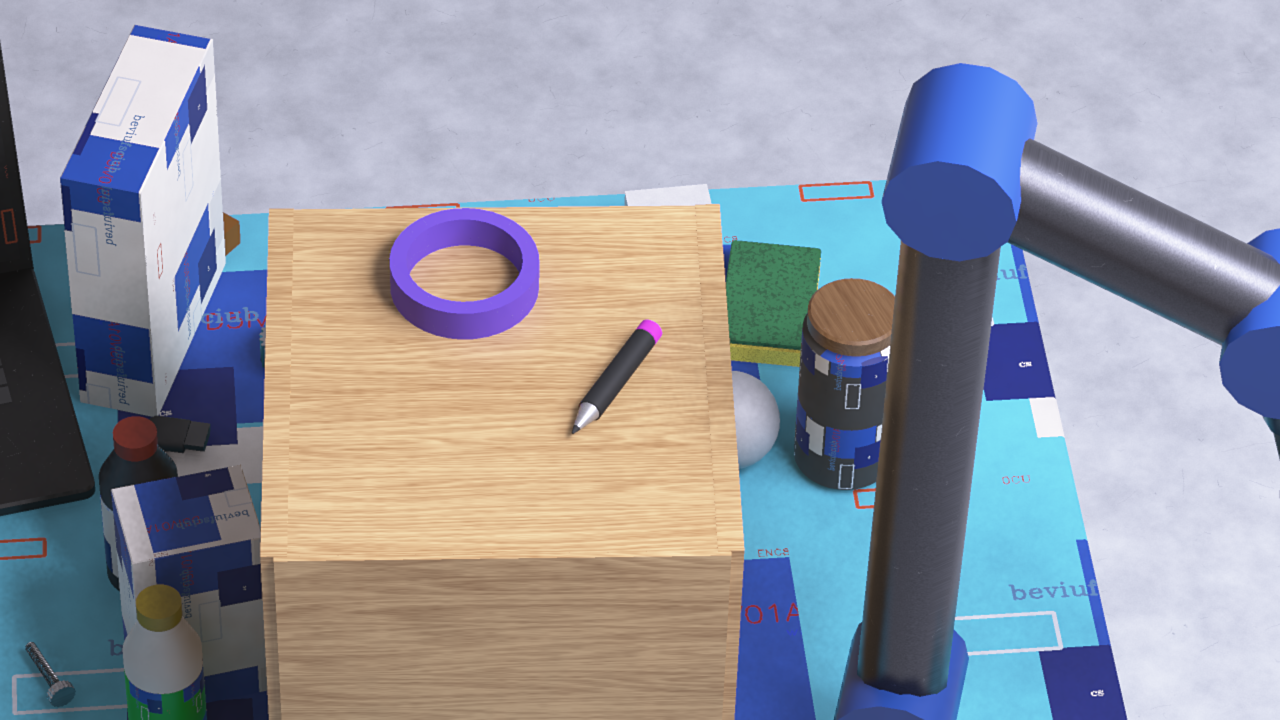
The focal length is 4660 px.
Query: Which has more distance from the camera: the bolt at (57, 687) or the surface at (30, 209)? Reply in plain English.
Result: Of the surface at (30, 209) and the bolt at (57, 687), the more remote from the camera is the surface at (30, 209).
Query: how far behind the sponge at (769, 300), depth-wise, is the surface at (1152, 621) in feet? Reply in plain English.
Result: Relative to the sponge at (769, 300), the surface at (1152, 621) is further back by 2.0ft.
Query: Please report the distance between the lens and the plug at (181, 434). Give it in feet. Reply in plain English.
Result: The plug at (181, 434) is at a depth of 11.0ft.
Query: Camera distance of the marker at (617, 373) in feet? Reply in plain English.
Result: Seen from the camera, the marker at (617, 373) lies at a depth of 9.8ft.
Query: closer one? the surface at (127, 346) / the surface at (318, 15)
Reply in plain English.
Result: Looking at the surface at (127, 346) and the surface at (318, 15), what sits nearer the lens is the surface at (127, 346).
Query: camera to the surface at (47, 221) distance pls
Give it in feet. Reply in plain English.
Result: The range from the camera to the surface at (47, 221) is 14.3ft.
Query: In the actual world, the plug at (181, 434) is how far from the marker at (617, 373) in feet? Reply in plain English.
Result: Straight-line distance, the plug at (181, 434) to the marker at (617, 373): 1.6ft.
